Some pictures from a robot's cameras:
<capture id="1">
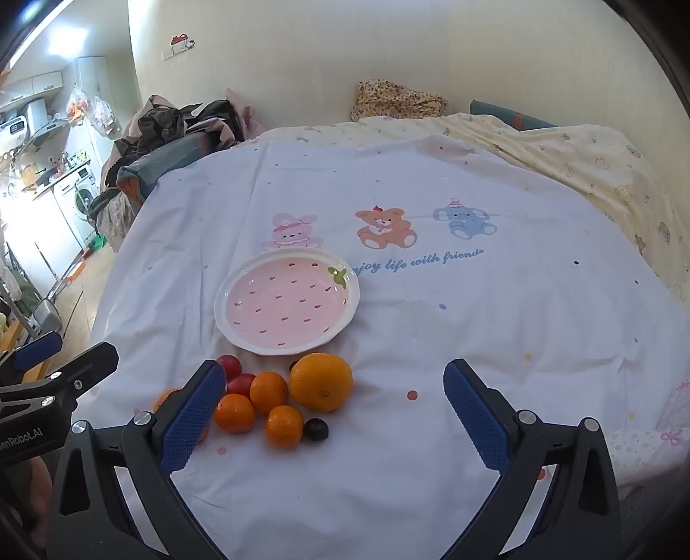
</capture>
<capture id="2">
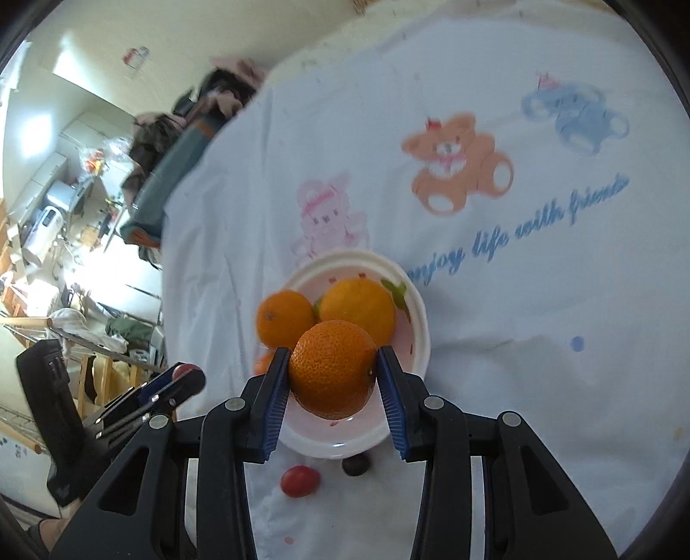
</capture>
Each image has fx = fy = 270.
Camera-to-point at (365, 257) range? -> 24.4 centimetres
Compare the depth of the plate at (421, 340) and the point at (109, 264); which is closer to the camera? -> the plate at (421, 340)
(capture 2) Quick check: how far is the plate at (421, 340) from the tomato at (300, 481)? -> 16.8 centimetres
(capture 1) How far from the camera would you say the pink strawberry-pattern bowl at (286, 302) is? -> 37.1 centimetres
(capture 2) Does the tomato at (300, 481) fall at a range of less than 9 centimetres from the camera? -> no
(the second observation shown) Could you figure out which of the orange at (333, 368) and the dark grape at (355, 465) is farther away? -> the dark grape
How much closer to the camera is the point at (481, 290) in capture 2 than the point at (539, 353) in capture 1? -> 6.6 centimetres
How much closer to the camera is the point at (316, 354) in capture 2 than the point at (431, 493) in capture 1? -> 5.6 centimetres
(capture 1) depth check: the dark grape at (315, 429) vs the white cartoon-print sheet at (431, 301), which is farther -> the white cartoon-print sheet
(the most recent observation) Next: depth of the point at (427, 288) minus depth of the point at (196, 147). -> -40.8 centimetres
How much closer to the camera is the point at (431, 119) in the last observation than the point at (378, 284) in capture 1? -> 11.2 centimetres
